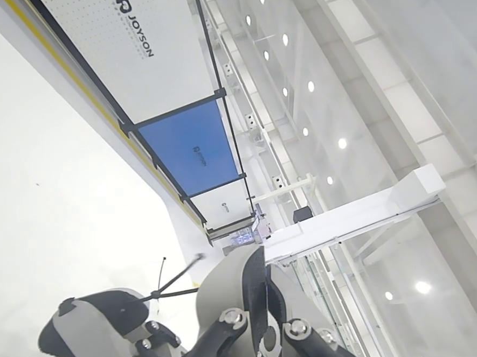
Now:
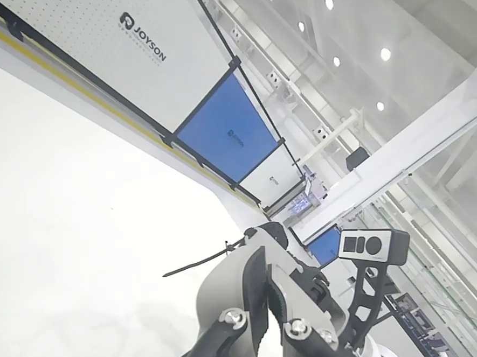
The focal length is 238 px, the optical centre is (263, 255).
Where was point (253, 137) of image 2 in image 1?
[217, 161]
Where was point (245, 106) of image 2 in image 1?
[218, 132]
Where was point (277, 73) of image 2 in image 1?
[255, 118]
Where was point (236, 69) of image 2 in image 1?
[220, 99]
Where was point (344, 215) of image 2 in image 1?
[280, 259]
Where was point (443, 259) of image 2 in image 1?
[349, 320]
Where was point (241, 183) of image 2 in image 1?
[191, 198]
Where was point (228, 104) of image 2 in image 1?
[202, 123]
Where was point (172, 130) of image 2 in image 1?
[135, 121]
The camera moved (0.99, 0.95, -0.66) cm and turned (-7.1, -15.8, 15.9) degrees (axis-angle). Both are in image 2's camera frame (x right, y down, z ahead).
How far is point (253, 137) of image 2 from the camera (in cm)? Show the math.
Match in image 1: (217, 161)
Lens distortion: small
Without the rotation = (217, 161) rotated by (7.1, 15.8, -15.9) degrees = (253, 137)
Shift in x = 253 - 253 = 0 px, too small to triangulate
Depth by eye: about 231.1 cm
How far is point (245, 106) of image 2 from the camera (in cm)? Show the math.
Match in image 1: (218, 132)
Lens distortion: small
Without the rotation = (218, 132) rotated by (7.1, 15.8, -15.9) degrees = (245, 106)
Shift in x = 245 - 245 = 0 px, too small to triangulate
Depth by eye: about 201.4 cm
